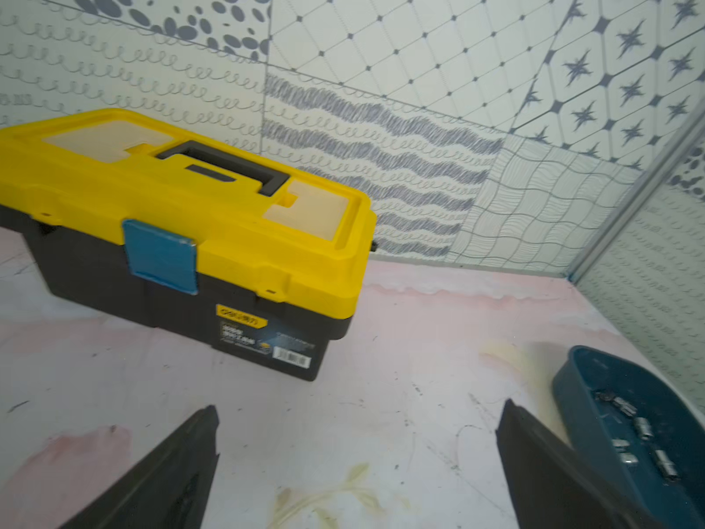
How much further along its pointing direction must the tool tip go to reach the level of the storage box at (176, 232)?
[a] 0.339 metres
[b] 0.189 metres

b

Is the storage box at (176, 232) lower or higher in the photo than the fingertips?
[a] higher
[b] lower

a

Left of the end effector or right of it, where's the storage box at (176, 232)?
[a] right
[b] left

b

